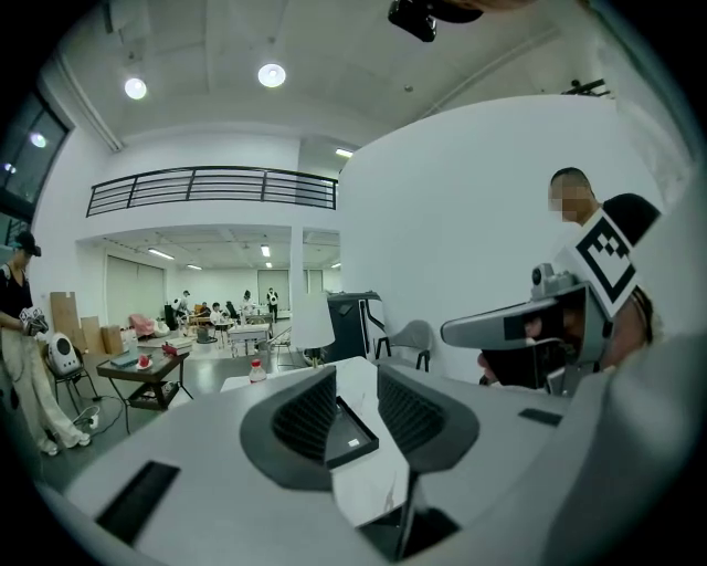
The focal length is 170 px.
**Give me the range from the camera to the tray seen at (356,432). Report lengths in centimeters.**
Close to 37.9cm.

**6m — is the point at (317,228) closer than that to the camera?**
yep

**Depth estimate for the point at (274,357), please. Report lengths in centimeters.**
Somewhere near 277.3cm.

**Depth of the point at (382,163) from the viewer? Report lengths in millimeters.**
2004mm.

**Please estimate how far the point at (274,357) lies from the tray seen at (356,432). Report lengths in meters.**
Estimated: 2.966m.

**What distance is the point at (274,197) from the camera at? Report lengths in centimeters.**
Somewhere near 296.7cm.

